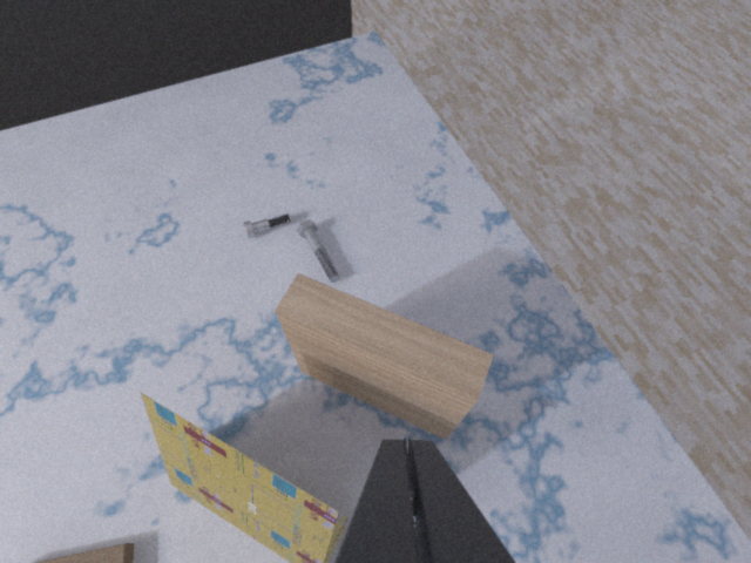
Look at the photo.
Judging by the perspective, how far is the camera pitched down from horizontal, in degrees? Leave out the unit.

61

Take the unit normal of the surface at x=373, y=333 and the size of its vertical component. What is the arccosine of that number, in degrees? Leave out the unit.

0

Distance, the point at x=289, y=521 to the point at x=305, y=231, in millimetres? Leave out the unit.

233

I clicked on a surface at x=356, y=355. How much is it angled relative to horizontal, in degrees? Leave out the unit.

90

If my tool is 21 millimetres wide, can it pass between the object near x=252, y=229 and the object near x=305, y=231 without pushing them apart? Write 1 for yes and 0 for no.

0

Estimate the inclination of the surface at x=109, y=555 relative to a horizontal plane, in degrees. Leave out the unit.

0

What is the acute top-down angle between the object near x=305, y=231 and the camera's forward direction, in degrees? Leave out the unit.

29

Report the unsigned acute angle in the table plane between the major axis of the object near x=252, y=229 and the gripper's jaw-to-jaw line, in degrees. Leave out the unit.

23

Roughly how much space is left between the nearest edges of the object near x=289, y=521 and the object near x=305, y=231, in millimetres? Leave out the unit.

146

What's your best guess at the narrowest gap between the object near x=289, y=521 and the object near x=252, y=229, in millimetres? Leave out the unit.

166

